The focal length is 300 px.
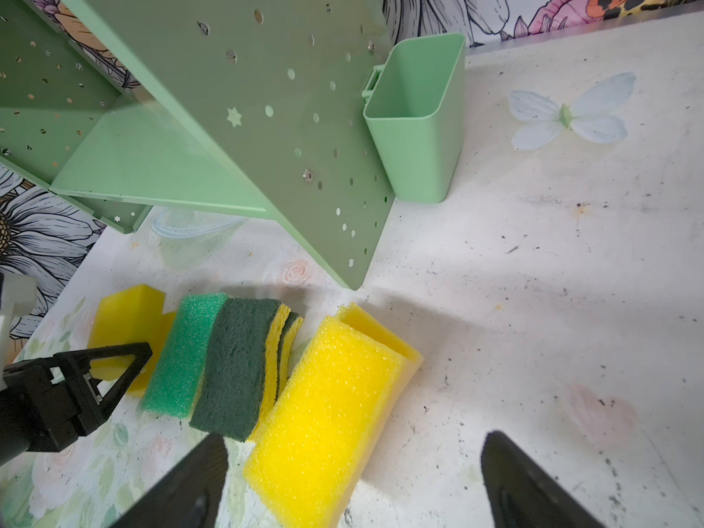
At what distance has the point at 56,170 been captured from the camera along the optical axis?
1.557ft

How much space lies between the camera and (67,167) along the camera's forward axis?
0.471 metres

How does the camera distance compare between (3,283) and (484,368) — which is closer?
(484,368)

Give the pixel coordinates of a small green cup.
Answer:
[420, 119]

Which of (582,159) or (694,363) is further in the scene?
(582,159)

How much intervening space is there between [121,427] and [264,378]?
0.251 meters

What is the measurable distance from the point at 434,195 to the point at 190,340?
28.3 centimetres

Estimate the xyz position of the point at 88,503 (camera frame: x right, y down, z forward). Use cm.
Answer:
(-29.5, 25.0, 32.0)

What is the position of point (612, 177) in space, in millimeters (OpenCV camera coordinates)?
(219, -68, 250)

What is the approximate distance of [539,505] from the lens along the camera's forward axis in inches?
2.49

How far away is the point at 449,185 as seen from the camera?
0.313m

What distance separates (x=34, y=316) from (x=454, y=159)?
824mm

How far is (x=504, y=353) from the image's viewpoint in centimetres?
22.1

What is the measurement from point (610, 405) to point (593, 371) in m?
0.021

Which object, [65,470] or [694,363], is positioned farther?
[65,470]

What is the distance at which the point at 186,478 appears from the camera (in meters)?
0.071

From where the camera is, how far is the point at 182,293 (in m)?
0.418

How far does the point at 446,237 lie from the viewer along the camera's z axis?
286 millimetres
